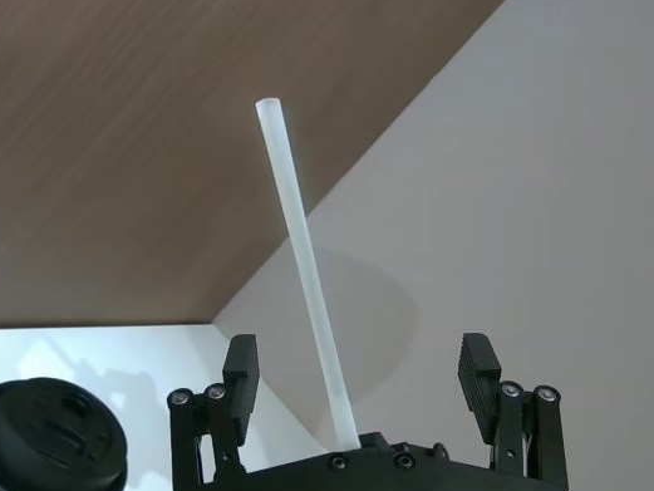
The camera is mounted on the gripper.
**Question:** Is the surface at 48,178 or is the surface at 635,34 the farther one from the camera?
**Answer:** surface at 635,34

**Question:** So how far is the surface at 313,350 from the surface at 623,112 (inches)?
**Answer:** 22.1

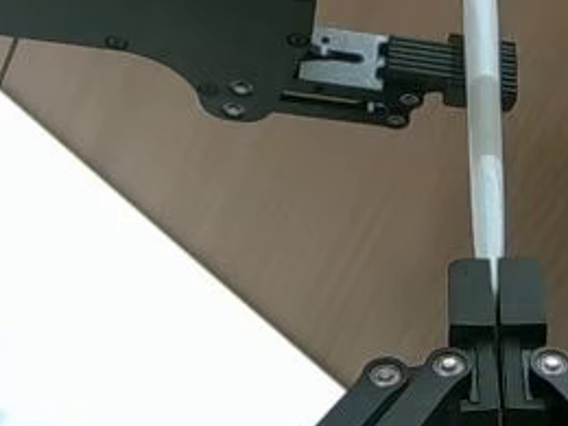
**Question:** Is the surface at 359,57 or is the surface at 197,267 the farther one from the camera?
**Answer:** surface at 197,267

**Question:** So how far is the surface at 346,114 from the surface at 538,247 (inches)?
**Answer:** 12.0

